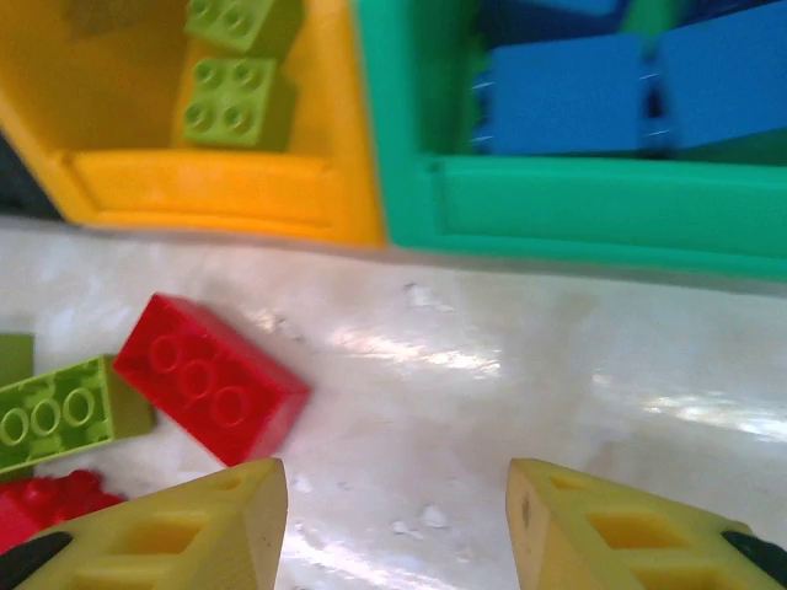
Is the green bin at (579, 216) outside the sphere of radius 5 in centered on the gripper fingertips?
a: Yes
b: No
=> b
Can you say whether the gripper must move left to come in line with the red brick at (209, 379), which is not moving?
a: Yes
b: No
=> a
Relative to the photo, should the green bin at (579, 216) be pushed down or up so it arrives at the red brick at (209, 379)?
a: down
b: up
=> a
